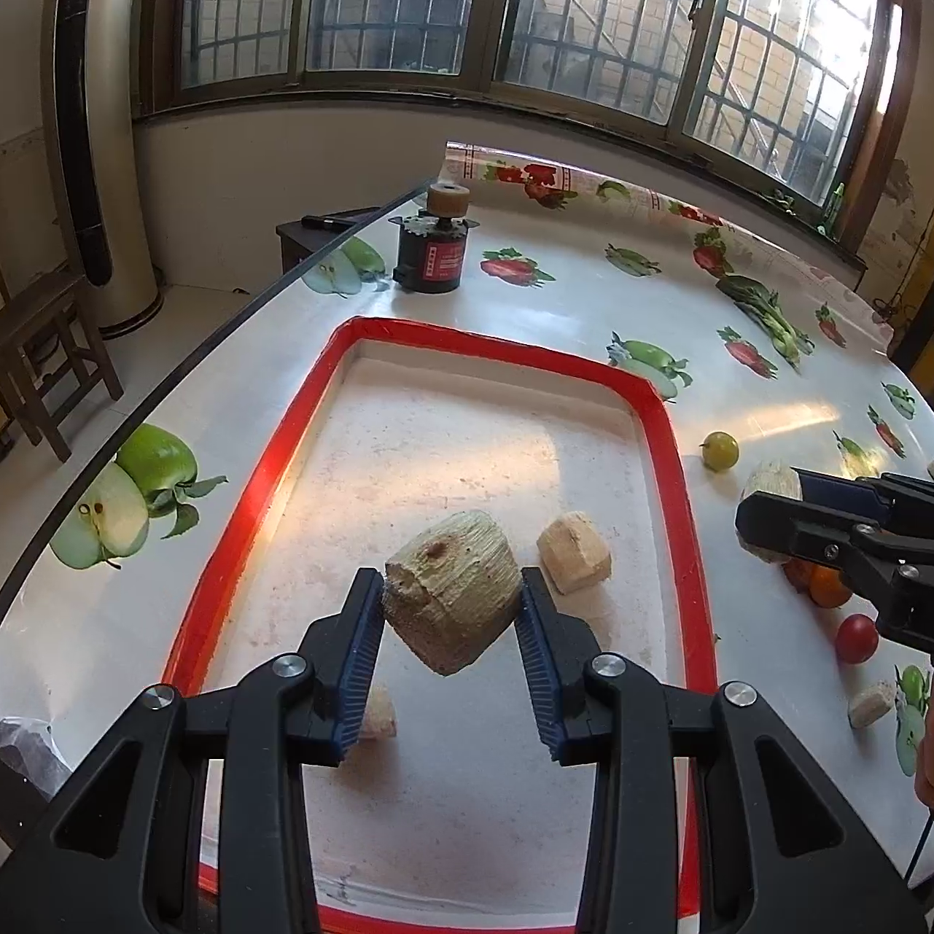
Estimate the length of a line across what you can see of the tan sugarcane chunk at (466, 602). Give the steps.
True size ~ 3.3 cm
Edge pixels: (413, 539), (497, 638)
Size in pixels = sqrt((497 - 413)**2 + (638 - 539)**2) = 130 px
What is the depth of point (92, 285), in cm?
127.7
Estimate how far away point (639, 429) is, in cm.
27.5
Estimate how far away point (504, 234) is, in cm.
48.7
